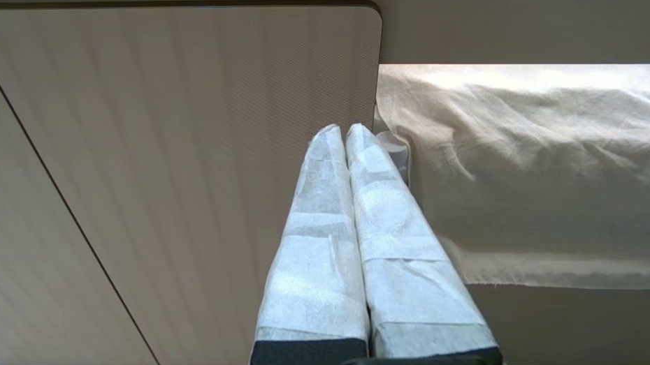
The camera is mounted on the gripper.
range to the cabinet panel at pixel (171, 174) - 0.578m.
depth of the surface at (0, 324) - 0.895m.
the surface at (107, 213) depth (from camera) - 0.635m.
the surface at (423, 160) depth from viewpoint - 0.722m.
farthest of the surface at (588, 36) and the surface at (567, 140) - The surface at (567, 140).
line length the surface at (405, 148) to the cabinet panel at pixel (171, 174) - 0.349m.
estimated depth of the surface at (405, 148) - 0.709m.
